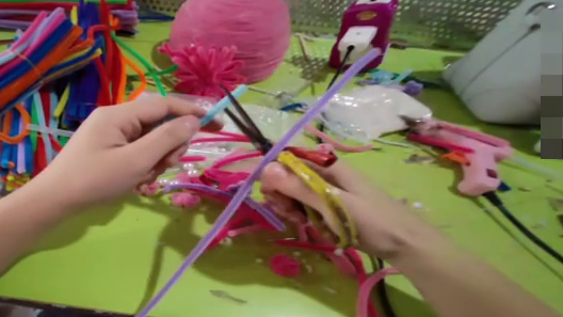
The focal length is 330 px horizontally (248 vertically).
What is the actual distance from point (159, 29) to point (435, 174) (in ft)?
1.552

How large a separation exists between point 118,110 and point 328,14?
1.969 feet

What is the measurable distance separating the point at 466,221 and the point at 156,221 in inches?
12.15

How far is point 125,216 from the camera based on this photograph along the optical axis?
0.884 ft

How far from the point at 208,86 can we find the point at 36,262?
13.18 inches

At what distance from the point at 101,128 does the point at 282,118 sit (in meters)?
0.285

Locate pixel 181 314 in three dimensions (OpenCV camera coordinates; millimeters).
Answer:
(-66, 150, 217)

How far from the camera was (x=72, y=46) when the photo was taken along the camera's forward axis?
1.077 ft

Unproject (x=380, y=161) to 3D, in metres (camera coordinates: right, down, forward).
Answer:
(0.102, 0.009, 0.448)

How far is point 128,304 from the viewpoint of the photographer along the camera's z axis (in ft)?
0.673

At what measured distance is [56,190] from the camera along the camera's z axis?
0.172 meters

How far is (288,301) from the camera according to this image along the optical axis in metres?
0.256

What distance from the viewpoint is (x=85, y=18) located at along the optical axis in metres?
0.455

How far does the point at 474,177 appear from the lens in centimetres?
44.2

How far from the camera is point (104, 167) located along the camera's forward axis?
0.184m

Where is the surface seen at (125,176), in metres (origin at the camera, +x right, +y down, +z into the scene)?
(-0.090, 0.011, 0.188)

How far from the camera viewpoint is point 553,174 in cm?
52.0
